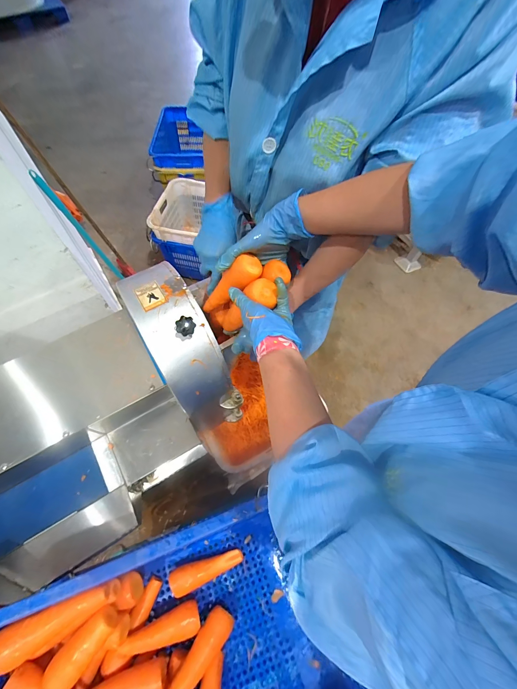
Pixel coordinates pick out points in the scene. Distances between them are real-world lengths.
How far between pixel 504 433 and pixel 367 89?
1.331ft

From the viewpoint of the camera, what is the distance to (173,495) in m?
1.15

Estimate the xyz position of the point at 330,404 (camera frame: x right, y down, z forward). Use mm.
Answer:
(351, 311, 1383)

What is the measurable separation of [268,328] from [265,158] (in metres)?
0.27

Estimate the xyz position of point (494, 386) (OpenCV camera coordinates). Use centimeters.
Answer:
(14.0, 2.7, 17.4)

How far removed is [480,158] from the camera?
260 millimetres

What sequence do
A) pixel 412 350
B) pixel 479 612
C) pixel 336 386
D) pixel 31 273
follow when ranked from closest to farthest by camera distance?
pixel 479 612, pixel 31 273, pixel 336 386, pixel 412 350

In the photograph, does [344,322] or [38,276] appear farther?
[344,322]

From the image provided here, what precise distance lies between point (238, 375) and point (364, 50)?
39.23 inches

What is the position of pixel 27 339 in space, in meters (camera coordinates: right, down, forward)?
(-0.829, -0.012, 0.917)

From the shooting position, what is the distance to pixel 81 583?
0.33 m

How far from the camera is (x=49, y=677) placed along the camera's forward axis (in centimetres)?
39.0

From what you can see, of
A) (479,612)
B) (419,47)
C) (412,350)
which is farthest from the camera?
(412,350)

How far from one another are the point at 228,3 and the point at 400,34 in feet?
0.84

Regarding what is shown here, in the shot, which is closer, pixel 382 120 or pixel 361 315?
pixel 382 120

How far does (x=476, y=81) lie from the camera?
0.32 m

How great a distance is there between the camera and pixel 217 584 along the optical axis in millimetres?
567

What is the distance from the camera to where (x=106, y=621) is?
415 mm

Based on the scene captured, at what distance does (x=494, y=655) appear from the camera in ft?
0.39

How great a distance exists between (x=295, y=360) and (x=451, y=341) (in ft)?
5.26

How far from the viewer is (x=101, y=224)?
6.700 feet

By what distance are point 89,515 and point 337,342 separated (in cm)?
135.7

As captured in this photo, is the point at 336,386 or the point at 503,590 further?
the point at 336,386
